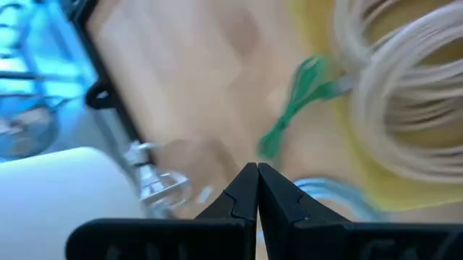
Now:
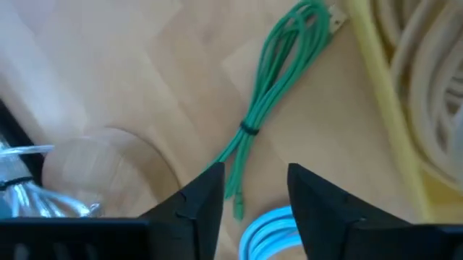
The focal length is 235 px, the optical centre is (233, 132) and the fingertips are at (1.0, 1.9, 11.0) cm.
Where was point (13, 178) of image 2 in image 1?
[143, 161]
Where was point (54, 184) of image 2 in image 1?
[164, 166]
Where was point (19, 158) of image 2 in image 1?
[145, 151]
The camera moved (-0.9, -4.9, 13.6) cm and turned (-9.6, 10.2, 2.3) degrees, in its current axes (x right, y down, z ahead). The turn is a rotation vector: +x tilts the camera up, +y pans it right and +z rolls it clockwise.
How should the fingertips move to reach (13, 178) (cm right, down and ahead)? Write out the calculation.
Same point in image 1: (143, 161)
Lens distortion: small
Without the rotation = (143, 161) rotated by (9.6, -10.2, -2.3) degrees = (92, 127)
Parallax in x = 92 - 13 = 79 px
Pixels from centre = 92 - 233 = -141 px
Depth = (focal length × move right - pixels from centre × move ahead) / parallax = (235 × (-0.9) - (-141) × 13.6) / 79 = (-211.5 - (-1917.6)) / 79 = 1706.1 / 79 = 21.6 cm
Right of the camera ≈ -20.5 cm
Down from the camera ≈ 4.3 cm
From the fingertips = (right, down, depth) - fingertips = (-20.5, 4.3, 21.6) - (1.0, 1.9, 11.0) = (-21.5, 2.4, 10.6) cm
Is that point where the fingertips would close? no
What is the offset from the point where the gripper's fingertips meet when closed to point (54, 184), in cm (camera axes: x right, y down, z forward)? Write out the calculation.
Same point in image 1: (164, 166)
Lens distortion: small
Without the rotation = (164, 166) rotated by (9.6, -10.2, -2.3) degrees = (117, 131)
Parallax in x = 117 - 54 = 63 px
Pixels from centre = 117 - 233 = -116 px
Depth = (focal length × move right - pixels from centre × move ahead) / parallax = (235 × (-0.9) - (-116) × 13.6) / 63 = (-211.5 - (-1577.6)) / 63 = 1366.1 / 63 = 21.7 cm
Right of the camera ≈ -16.8 cm
Down from the camera ≈ 4.9 cm
From the fingertips = (right, down, depth) - fingertips = (-16.8, 4.9, 21.7) - (1.0, 1.9, 11.0) = (-17.8, 3.0, 10.7) cm
Is that point where the fingertips would close? no
